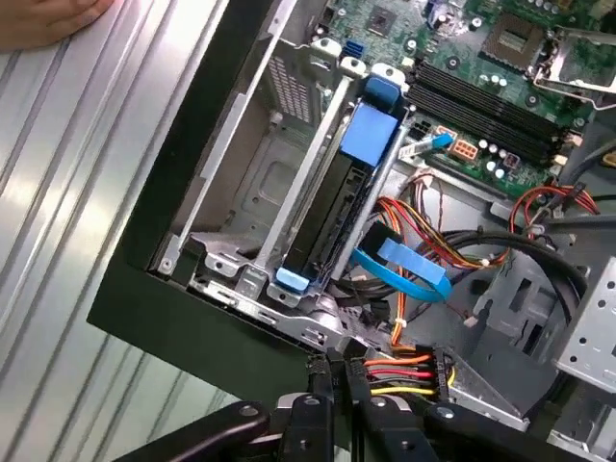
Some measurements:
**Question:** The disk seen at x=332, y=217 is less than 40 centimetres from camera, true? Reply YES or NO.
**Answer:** YES

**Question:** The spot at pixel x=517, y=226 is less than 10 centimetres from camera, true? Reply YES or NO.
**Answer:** NO

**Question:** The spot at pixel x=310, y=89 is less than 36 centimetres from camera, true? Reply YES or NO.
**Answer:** YES

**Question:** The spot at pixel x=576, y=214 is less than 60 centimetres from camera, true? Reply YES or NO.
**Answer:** YES

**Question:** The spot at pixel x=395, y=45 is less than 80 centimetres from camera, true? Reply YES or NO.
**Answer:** YES

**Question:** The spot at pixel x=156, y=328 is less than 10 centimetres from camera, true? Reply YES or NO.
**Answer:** NO

